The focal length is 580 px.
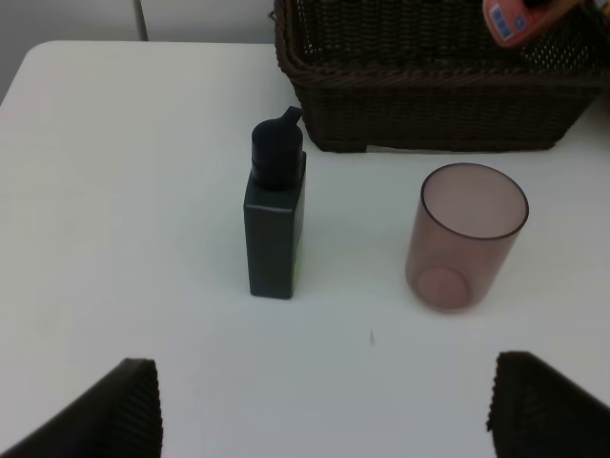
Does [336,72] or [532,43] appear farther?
[532,43]

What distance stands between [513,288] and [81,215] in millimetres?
357

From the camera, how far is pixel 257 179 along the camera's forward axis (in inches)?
14.58

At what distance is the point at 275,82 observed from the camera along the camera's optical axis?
0.619 metres

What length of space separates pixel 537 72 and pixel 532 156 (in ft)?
0.349

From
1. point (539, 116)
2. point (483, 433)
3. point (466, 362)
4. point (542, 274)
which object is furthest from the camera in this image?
point (539, 116)

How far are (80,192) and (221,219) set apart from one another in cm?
12.9

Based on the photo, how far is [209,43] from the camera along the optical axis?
2.178 feet

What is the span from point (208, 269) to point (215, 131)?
0.547 ft

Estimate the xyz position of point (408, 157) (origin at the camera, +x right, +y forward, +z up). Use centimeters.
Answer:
(9.8, 54.7, 6.4)

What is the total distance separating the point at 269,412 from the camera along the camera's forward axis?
15.12 inches

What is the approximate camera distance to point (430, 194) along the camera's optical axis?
0.399 metres

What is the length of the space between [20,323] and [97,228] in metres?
0.097

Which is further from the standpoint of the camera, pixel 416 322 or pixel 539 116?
pixel 539 116

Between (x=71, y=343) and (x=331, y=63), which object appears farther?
(x=331, y=63)

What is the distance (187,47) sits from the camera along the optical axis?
2.160ft

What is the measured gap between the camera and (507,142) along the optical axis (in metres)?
0.539

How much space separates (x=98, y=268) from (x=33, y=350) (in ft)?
0.252

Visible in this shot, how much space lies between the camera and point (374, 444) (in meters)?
0.372

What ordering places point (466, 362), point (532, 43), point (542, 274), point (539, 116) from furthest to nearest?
1. point (532, 43)
2. point (539, 116)
3. point (542, 274)
4. point (466, 362)

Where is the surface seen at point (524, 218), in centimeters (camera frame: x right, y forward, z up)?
(13.7, 36.4, 0.4)

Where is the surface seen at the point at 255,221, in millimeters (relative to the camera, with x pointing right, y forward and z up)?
(-31, 372, 3)

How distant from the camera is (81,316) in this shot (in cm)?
42.9
